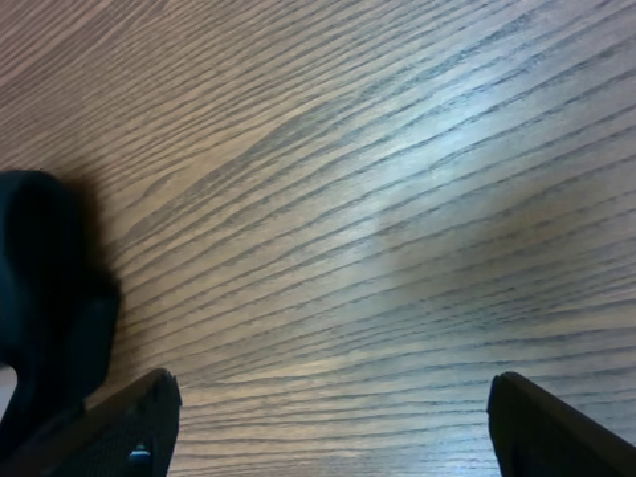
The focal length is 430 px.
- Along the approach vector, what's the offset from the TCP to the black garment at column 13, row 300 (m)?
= 0.111
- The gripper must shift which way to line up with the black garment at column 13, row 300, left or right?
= left
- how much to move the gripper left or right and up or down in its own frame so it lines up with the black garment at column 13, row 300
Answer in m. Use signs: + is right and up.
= -0.163, -0.048
